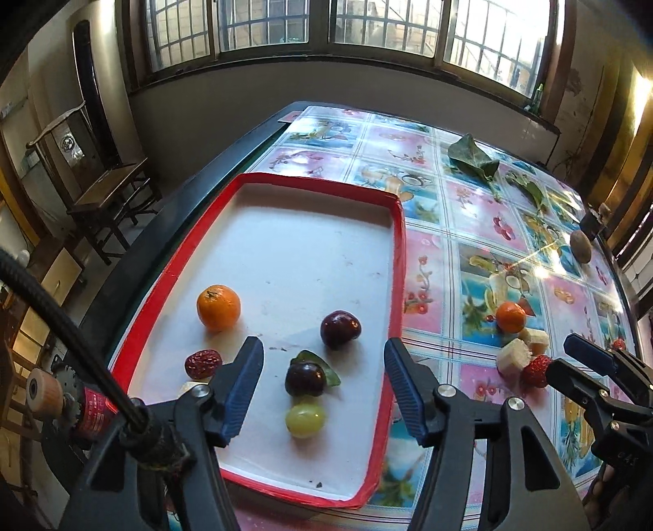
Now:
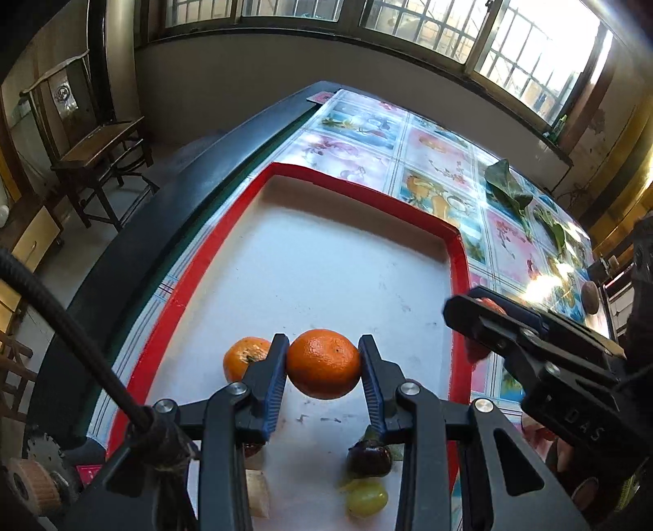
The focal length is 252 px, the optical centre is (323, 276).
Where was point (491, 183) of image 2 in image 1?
[454, 159]
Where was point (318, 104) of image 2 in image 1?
[288, 123]
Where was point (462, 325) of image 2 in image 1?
moved
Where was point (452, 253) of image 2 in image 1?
[394, 218]
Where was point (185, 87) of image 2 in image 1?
[181, 125]
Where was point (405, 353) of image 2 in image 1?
[346, 297]
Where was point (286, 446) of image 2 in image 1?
hidden
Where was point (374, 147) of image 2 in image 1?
[335, 149]
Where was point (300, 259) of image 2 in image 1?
[262, 239]
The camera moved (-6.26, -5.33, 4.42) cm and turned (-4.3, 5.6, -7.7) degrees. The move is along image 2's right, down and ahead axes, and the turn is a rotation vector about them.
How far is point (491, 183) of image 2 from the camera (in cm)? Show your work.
In image 1: (454, 159)
Lens distortion: too large to triangulate
Estimated depth ≈ 36.0 cm
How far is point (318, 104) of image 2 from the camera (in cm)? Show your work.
In image 1: (288, 123)
Lens distortion: too large to triangulate
Estimated depth ≈ 37.9 cm
